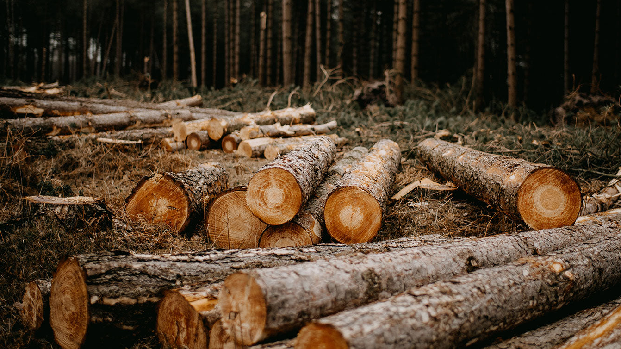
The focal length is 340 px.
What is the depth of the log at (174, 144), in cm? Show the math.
Endpoints: (160, 144), (185, 144)
True size: about 38.7 cm
Size in pixels = 185 - 160 = 25 px
Distance = focal length * true size / size in pixels = 340 * 38.7 / 25 = 526.3 cm
